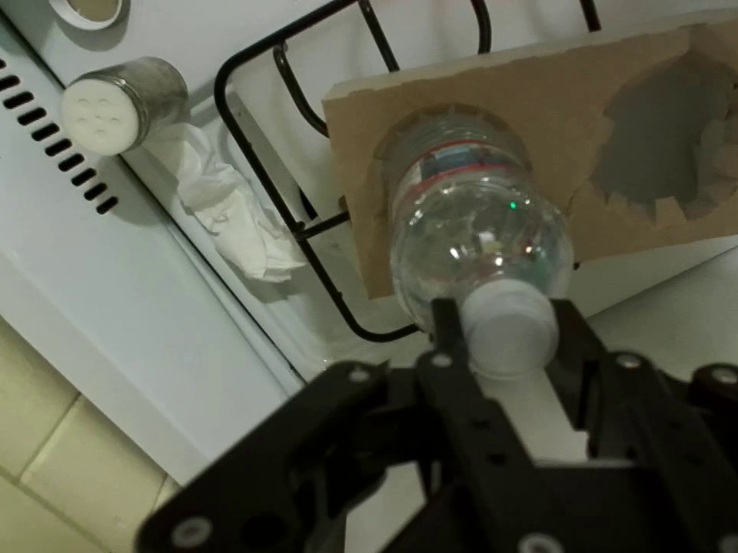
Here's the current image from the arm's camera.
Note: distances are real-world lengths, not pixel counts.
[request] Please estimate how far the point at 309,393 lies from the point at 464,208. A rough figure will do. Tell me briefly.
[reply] About 10 cm apart.
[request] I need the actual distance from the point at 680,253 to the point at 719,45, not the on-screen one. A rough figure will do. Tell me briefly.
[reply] roughly 21 cm
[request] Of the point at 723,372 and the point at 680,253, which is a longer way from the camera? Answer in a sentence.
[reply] That would be the point at 680,253.
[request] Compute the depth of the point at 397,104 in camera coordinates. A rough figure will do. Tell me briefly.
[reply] Roughly 27 cm.
